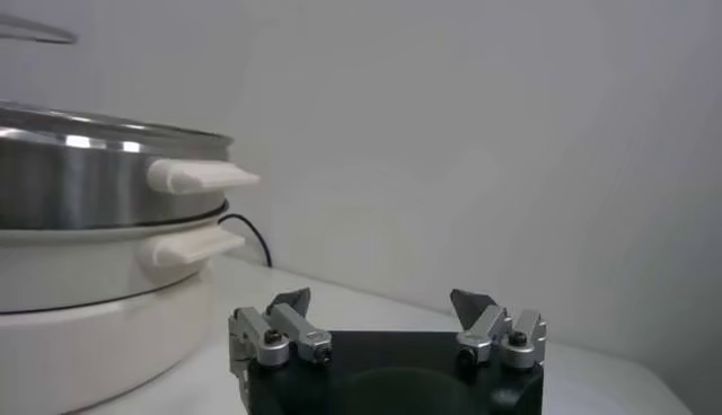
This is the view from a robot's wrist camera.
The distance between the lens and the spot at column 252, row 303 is 50.4 centimeters.
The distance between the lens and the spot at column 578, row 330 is 53.4 centimeters.
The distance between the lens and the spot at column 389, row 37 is 56.6 centimeters.
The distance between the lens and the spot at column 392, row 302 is 58.7 centimeters.
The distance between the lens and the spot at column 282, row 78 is 62.2 centimeters.
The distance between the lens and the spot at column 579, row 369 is 47.0 centimeters.
